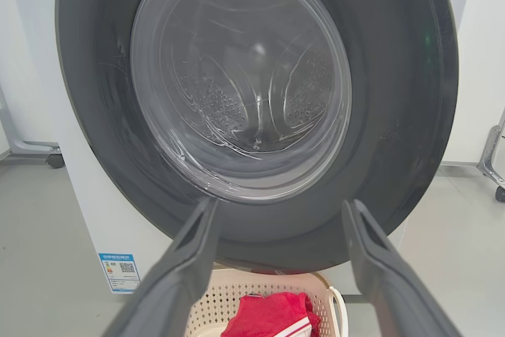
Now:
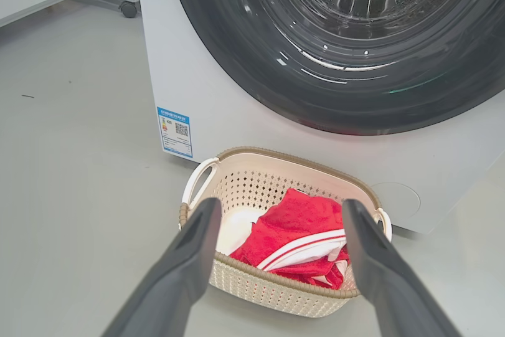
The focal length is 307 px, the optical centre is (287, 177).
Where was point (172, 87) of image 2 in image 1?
[111, 231]
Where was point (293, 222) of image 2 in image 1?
[255, 328]
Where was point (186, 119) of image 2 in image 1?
[130, 257]
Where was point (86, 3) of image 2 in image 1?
[12, 164]
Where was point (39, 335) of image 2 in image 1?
out of view
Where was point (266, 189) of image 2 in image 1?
[223, 301]
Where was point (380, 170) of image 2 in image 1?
hidden
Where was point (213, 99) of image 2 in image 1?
[153, 231]
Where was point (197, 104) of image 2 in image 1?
[136, 242]
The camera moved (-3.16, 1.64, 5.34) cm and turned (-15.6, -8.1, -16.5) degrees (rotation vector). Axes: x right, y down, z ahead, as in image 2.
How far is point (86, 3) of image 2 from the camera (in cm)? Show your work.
Same point in image 1: (12, 164)
Lens distortion: too large to triangulate
Depth by eye ≈ 106.3 cm
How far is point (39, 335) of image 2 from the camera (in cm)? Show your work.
Same point in image 1: out of view, so can't triangulate
Depth by eye ≈ 38.1 cm
